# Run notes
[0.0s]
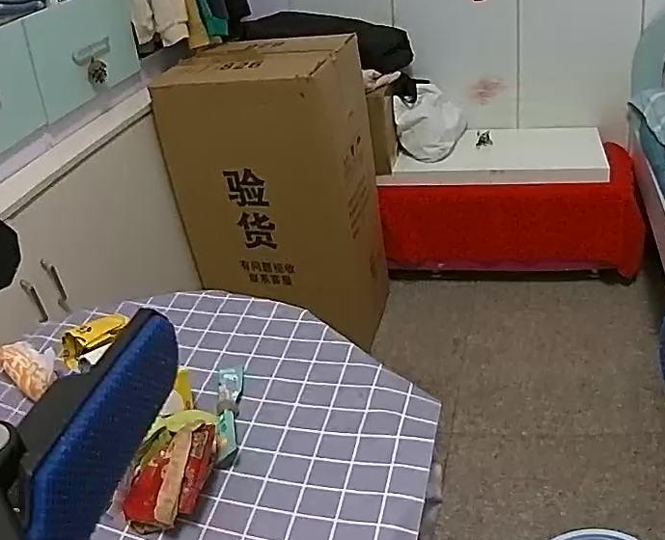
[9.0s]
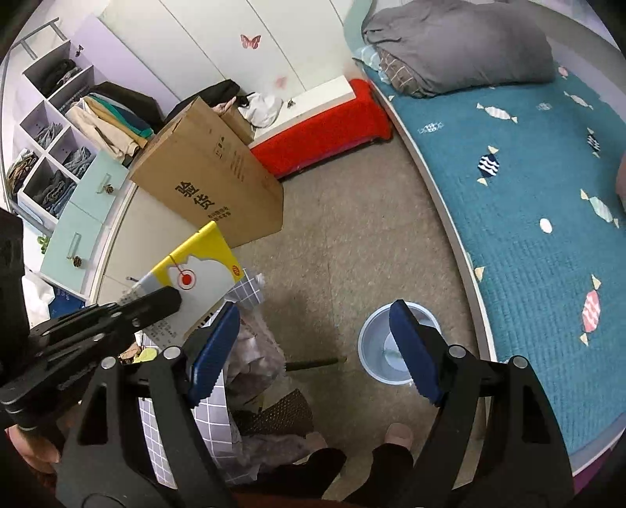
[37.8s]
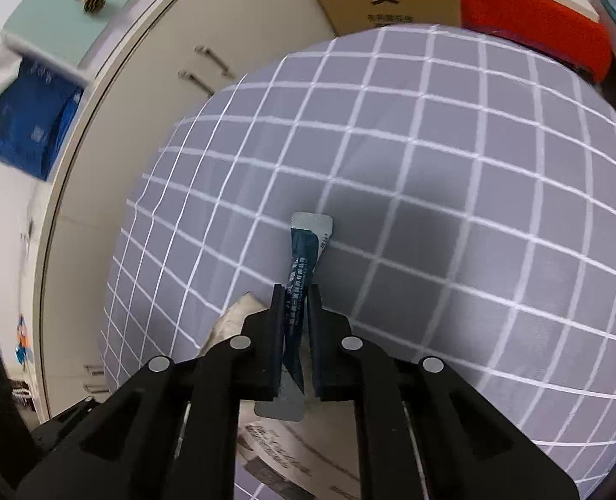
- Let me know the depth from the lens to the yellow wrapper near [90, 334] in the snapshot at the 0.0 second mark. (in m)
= 0.66
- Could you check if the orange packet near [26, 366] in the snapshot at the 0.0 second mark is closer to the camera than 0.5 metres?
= no
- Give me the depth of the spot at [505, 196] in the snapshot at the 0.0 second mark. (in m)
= 1.61
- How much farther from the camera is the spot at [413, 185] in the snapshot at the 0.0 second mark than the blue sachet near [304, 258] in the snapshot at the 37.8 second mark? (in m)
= 1.54
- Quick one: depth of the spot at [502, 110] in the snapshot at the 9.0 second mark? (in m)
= 0.58
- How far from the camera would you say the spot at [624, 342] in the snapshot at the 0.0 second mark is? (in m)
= 1.51
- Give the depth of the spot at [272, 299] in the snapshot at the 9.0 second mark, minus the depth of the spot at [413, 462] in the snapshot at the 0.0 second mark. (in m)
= 0.66
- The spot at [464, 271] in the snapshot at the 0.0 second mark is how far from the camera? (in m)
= 1.90
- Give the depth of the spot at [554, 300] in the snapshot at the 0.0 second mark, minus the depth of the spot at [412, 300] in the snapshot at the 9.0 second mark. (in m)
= 0.82
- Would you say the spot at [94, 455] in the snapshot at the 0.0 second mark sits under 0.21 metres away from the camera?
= yes
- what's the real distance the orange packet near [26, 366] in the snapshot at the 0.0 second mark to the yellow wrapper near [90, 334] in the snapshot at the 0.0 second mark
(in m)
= 0.10
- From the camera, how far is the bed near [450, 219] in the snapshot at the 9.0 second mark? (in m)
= 0.57
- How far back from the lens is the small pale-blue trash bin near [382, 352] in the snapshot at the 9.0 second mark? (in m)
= 0.80
